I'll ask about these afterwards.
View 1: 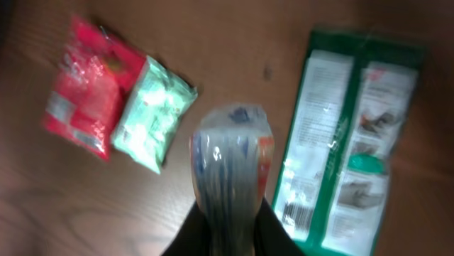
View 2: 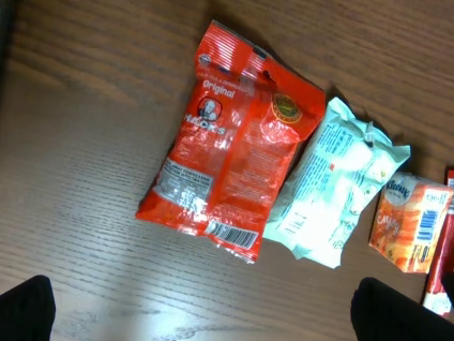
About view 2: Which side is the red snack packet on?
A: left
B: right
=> B: right
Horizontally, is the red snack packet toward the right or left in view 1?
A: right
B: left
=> B: left
